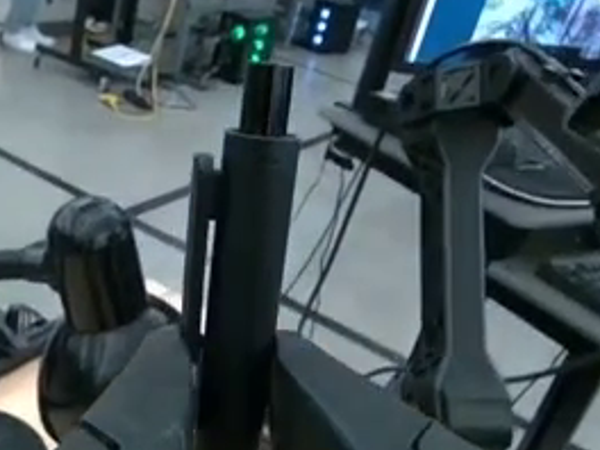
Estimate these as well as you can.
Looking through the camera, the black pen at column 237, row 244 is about 0.10 m away.
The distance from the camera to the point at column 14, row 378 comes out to 0.68 m.
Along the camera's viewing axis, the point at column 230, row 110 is 4.62 m out.
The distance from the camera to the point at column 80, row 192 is 3.05 m.
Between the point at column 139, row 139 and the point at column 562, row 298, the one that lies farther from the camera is the point at column 139, row 139.
